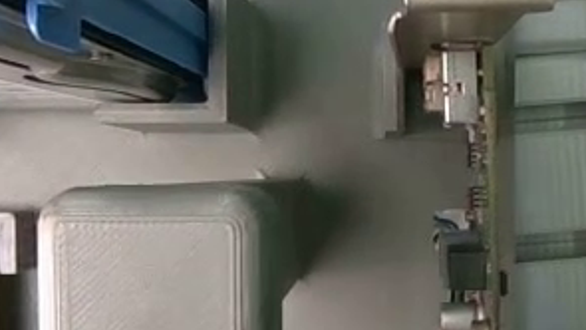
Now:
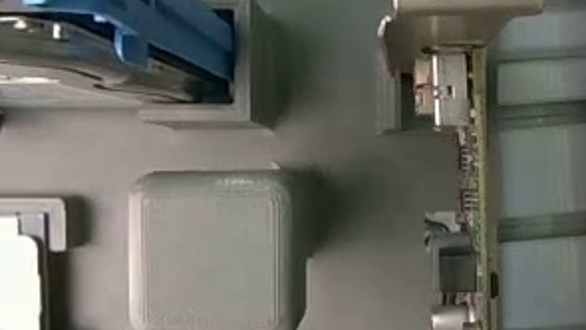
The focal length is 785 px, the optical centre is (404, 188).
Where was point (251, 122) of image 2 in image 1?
[228, 124]
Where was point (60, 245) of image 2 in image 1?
[9, 267]
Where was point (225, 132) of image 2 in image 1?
[199, 136]
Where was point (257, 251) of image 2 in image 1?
[212, 297]
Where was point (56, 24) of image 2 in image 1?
out of view
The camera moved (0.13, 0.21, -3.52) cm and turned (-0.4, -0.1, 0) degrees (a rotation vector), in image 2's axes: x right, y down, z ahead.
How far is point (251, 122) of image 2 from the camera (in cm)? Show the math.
Same point in image 1: (228, 124)
Lens distortion: small
With the camera's turn undone = (228, 124) rotated by (0.4, 0.1, 0) degrees = (229, 119)
Shift in x = 229 − 251 = -22 px
Pixels from centre = 229 − 404 = -175 px
Depth = (focal length × move right − pixels from centre × move ahead) / shift = (785 × 0.13 − (-175) × (-3.52)) / (-22) = (102.05 − 616) / (-22) = -513.95 / (-22) = 23.4 cm
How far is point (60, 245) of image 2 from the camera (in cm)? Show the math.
Same point in image 1: (9, 267)
Lens distortion: small
With the camera's turn undone = (9, 267) rotated by (0.4, 0.1, 0) degrees = (11, 261)
Shift in x = 11 − 60 = -49 px
Pixels from centre = 11 − 404 = -393 px
Depth = (focal length × move right − pixels from centre × move ahead) / shift = (785 × 0.13 − (-393) × (-3.52)) / (-49) = (102.05 − 1383.36) / (-49) = -1281.31 / (-49) = 26.1 cm
